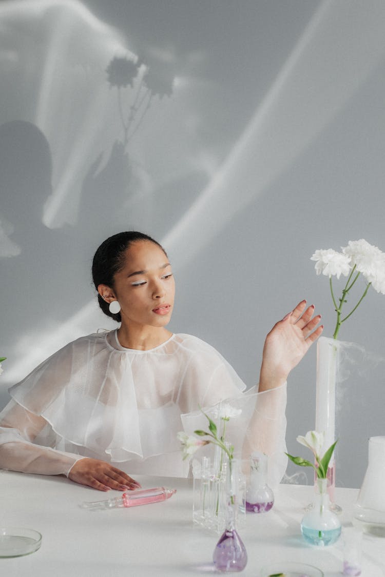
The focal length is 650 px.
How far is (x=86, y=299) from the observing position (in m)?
3.04

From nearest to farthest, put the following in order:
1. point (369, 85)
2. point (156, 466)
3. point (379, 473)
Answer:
1. point (379, 473)
2. point (156, 466)
3. point (369, 85)

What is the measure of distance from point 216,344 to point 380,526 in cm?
170

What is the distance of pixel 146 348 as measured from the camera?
7.16 ft

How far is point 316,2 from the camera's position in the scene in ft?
9.19

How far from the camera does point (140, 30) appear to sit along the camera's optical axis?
3000 mm

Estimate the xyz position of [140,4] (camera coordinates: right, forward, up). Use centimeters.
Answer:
(-24, 300, 131)

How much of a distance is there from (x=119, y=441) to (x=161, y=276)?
1.78 ft

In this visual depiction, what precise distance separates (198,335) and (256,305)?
0.29 metres

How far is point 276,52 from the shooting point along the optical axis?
2844 millimetres

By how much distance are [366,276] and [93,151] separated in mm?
1948

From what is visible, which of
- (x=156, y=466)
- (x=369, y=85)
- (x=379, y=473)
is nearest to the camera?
(x=379, y=473)

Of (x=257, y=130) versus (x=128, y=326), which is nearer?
(x=128, y=326)

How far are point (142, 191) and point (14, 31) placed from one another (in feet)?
3.32

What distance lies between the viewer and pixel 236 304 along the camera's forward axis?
2.86 meters

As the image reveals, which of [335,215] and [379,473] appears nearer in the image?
[379,473]

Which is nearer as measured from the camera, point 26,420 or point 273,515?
point 273,515

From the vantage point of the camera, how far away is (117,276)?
7.16 ft

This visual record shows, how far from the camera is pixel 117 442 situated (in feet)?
6.70

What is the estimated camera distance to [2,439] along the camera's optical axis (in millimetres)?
1902

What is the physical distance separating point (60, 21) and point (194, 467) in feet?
8.00

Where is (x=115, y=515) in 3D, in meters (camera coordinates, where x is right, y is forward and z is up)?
(-0.16, 1.36, -0.47)

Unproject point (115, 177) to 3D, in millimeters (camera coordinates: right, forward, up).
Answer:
(-353, 3004, 509)
